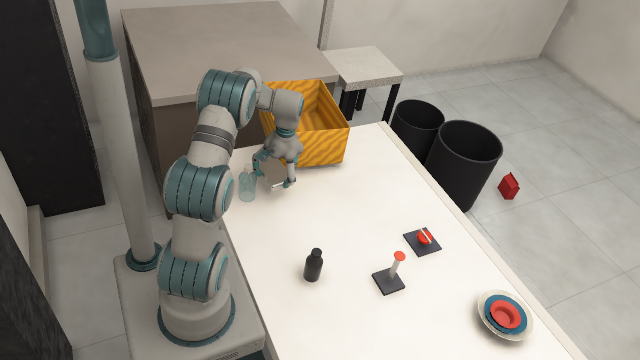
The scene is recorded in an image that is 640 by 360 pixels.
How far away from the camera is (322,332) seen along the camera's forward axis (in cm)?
120.8

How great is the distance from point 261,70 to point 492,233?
159.5cm

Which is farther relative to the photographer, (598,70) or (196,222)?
(598,70)

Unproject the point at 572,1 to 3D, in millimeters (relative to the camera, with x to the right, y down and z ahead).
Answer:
(2246, -1588, 4000)

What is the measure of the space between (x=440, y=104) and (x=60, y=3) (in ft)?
8.429

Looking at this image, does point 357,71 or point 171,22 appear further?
point 357,71

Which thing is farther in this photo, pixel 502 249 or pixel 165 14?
pixel 502 249

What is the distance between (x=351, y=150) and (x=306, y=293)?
67.1 cm

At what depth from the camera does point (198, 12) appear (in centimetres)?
234.7

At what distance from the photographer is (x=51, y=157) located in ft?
6.608

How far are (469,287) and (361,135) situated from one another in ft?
2.450

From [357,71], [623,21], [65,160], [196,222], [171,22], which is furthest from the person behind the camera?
[623,21]

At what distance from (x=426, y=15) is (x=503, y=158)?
119.7cm

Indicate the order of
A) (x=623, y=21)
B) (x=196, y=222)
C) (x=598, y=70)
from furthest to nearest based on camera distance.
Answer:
(x=598, y=70), (x=623, y=21), (x=196, y=222)

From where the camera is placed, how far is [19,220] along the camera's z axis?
6.348 ft

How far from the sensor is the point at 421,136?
8.536 feet

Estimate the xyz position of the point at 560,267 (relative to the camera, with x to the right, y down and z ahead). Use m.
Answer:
(1.329, 0.484, 2.486)

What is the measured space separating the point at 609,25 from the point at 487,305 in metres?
3.540

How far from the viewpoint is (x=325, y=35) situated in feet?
8.990

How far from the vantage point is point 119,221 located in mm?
2277

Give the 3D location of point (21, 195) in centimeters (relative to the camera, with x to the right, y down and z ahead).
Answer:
(-138.2, 7.2, 208.2)

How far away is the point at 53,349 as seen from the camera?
1.487 metres

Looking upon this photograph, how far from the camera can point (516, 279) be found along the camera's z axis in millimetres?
1428
